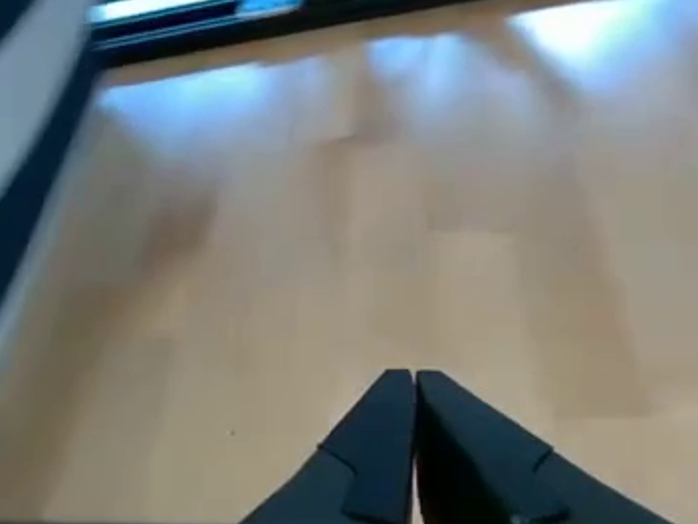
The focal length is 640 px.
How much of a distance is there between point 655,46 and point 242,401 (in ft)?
1.33

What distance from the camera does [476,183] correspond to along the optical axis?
413 millimetres

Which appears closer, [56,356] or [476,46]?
[56,356]

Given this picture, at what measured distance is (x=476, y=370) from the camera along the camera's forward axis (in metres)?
0.31

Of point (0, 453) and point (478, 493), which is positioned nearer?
point (478, 493)

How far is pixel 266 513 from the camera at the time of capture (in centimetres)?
6.0

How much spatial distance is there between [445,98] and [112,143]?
0.878 feet

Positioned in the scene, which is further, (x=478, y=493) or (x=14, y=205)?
(x=14, y=205)

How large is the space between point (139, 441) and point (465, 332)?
173 millimetres

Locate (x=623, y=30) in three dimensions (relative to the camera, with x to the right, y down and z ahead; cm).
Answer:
(21.7, -18.2, 51.7)

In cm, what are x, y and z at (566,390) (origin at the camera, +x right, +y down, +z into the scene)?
(10.1, 5.9, 29.7)

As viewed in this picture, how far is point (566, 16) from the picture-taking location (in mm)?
547

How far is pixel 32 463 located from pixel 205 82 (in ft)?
1.20

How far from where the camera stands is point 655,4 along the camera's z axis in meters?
0.54

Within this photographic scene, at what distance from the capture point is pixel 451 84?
50.1cm

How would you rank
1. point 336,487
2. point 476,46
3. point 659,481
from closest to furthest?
1. point 336,487
2. point 659,481
3. point 476,46

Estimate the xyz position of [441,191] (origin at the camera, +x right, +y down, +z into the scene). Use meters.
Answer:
(0.058, -0.044, 0.412)

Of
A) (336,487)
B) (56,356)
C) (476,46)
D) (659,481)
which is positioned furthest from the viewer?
(476,46)

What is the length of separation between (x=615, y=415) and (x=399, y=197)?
0.19 meters

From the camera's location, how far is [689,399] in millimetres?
285

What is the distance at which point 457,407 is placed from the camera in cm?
8.8

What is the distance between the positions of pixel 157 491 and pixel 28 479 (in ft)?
0.23

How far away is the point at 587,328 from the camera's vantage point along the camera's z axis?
12.59 inches
